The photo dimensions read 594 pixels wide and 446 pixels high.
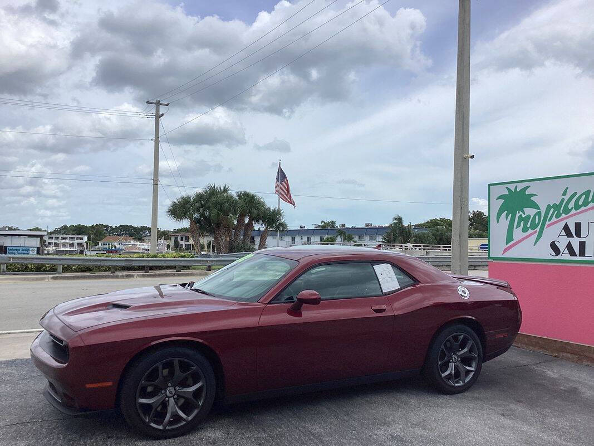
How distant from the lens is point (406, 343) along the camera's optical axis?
14.6ft

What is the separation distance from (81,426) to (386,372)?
2.64 metres

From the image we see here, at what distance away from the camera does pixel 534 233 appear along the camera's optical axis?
676 cm

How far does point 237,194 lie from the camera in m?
36.2

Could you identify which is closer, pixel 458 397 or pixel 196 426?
pixel 196 426

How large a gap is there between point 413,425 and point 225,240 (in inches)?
1266

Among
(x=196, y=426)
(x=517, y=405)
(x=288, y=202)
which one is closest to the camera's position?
(x=196, y=426)

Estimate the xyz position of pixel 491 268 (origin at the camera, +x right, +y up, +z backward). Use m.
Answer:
(3.03, -0.71, -7.27)

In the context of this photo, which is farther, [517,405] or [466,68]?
[466,68]

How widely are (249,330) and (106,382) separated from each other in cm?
109

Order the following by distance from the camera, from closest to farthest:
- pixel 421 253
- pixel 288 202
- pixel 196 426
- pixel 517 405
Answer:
1. pixel 196 426
2. pixel 517 405
3. pixel 288 202
4. pixel 421 253

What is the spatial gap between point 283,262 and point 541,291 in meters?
4.21

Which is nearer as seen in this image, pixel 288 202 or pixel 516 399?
pixel 516 399

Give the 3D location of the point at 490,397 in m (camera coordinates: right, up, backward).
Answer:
(1.92, -1.72, -4.62)

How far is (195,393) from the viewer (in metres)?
3.56

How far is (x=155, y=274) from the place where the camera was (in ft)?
62.5

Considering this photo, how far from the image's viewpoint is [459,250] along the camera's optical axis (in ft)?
26.8

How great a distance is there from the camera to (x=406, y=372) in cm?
450

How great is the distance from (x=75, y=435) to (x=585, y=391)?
4.90 metres

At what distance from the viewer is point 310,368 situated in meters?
4.00

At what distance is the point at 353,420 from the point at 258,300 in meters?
1.28

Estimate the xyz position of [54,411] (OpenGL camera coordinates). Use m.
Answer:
(-2.06, -1.59, -3.96)

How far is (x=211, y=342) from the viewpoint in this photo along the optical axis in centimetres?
361
